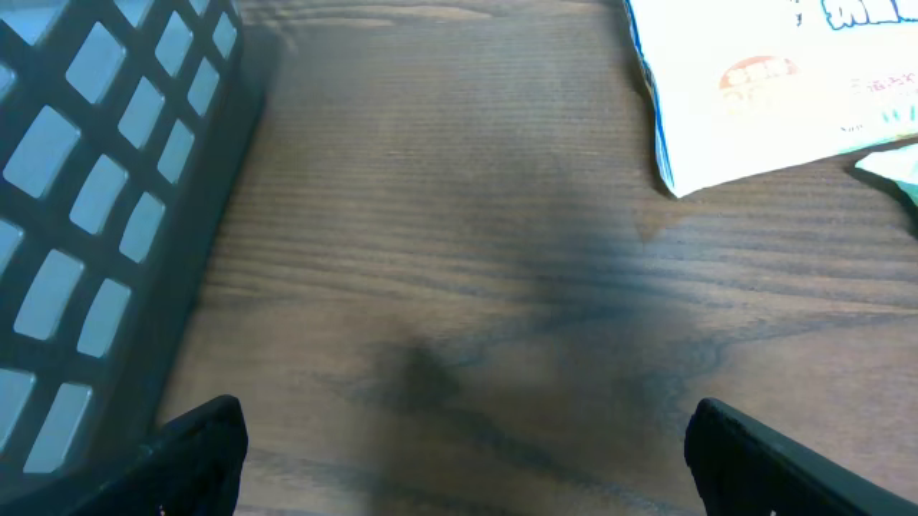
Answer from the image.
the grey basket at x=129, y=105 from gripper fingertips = 0.16 m.
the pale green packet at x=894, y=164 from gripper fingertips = 0.21 m.
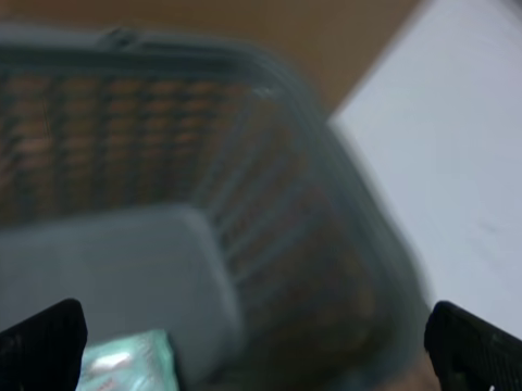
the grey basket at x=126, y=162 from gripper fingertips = 0.33 m.
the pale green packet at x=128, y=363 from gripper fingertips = 0.30 m.
